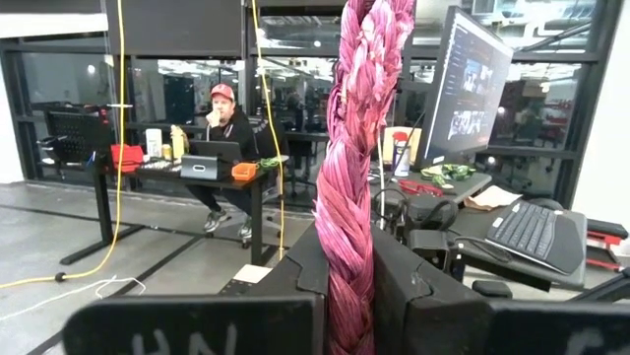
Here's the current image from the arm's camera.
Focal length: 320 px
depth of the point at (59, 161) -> Approx. 7.1 feet
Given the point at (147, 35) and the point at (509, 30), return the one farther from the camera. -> The point at (509, 30)
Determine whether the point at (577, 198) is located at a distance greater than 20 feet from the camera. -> No
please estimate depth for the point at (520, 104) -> Approx. 10.5 feet
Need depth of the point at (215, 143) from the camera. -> Approx. 7.4 feet
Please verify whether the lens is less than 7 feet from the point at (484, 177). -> Yes
